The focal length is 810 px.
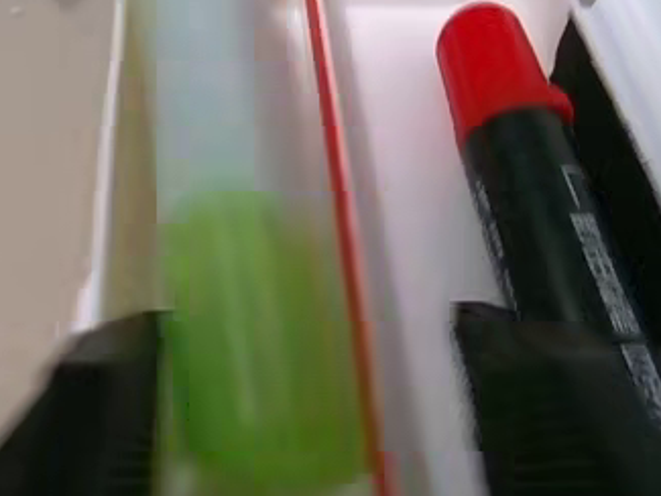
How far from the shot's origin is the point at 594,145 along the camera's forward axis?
0.154 metres

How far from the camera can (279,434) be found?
93 mm

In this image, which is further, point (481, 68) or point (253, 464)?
point (481, 68)

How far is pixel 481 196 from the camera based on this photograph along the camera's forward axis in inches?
5.58

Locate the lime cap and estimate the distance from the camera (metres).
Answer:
(245,338), 0.099 metres

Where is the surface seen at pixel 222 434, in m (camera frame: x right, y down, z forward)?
(-0.013, 0.022, 0.094)

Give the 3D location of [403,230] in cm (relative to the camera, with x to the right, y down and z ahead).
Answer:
(1.3, -0.3, 14.7)

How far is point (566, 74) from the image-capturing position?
165 mm

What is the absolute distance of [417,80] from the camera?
170mm

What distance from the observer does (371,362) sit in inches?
4.78

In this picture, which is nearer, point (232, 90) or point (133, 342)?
point (133, 342)

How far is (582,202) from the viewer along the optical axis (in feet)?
0.436

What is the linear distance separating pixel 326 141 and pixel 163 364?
64 millimetres

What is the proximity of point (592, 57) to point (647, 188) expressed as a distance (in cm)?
3.3

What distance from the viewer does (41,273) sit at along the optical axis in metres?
0.140

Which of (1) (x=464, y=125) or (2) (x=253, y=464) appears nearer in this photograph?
(2) (x=253, y=464)

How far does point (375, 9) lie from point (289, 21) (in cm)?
2.1
